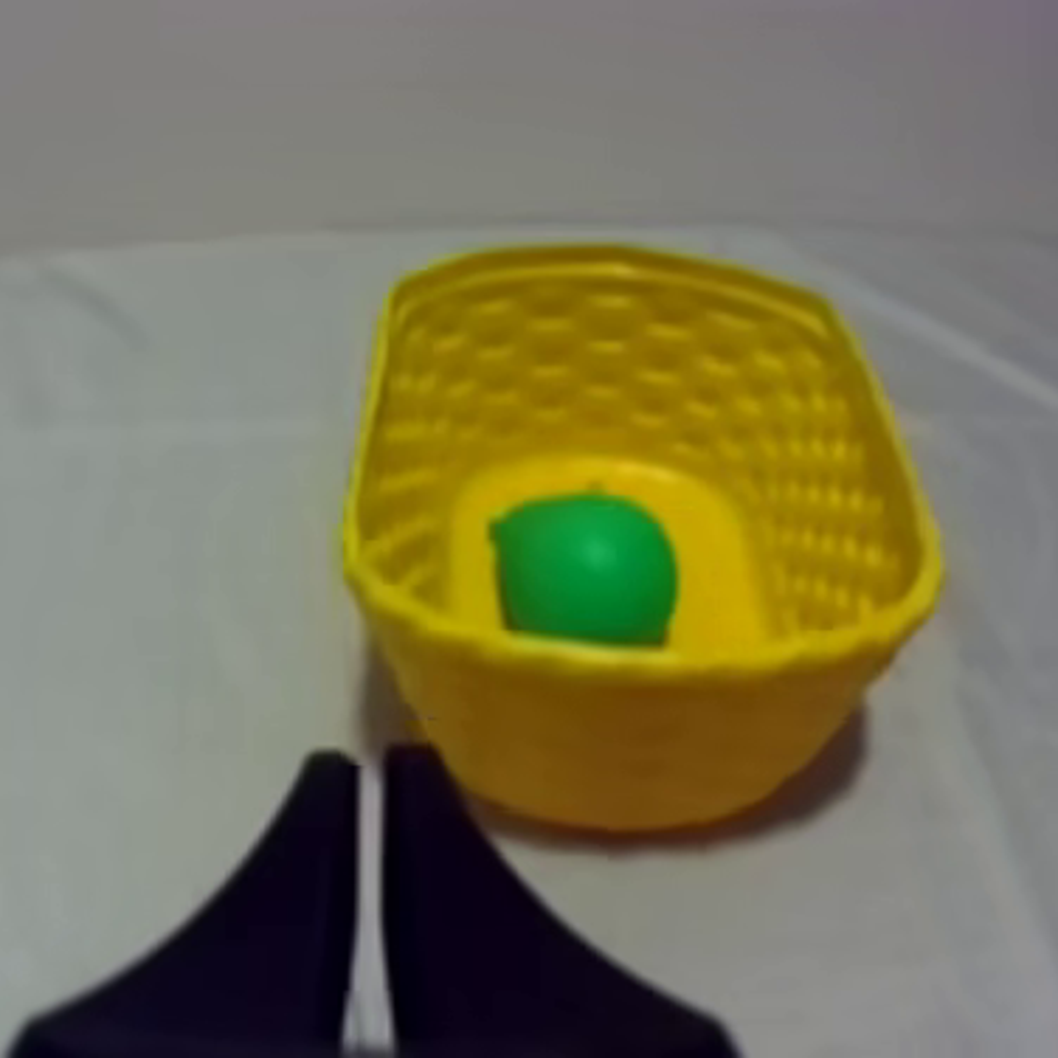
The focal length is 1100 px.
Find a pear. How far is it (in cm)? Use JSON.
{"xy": [583, 569], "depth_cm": 36.3}
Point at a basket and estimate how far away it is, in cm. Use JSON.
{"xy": [648, 718], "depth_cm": 28.7}
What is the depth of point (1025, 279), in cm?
63.7
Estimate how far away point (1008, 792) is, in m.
0.35
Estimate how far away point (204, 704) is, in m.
0.39
